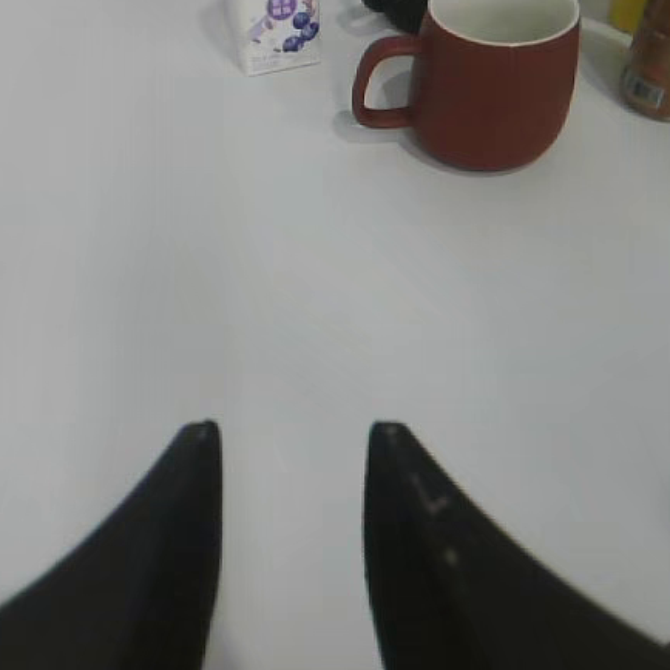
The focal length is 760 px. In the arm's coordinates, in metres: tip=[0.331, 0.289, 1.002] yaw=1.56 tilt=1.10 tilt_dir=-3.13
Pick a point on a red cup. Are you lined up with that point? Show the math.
Red cup: at (494, 51)
Where the gripper would land if lowered vertically: below the image
Error right in the image ≈ 0.101 m
Error up in the image ≈ 0.280 m
Image right, in the arm's axes = (cos(yaw), sin(yaw)) = (cos(1.56), sin(1.56)) = (0.011, 1.000)
Image up, in the arm's axes = (-sin(yaw), cos(yaw)) = (-1.000, 0.011)
Move = error right · image right + error up · image up = 0.101 · (0.011, 1.000) + 0.280 · (-1.000, 0.011) = (-0.279, 0.104) m
Goal = tip + move = (0.331, 0.289) + (-0.279, 0.104) = (0.052, 0.393) m
Length of the move = √((-0.279)² + 0.104²) = 0.298 m
Lined up (within 0.02 m)? 0.298 ≥ 0.02, so no
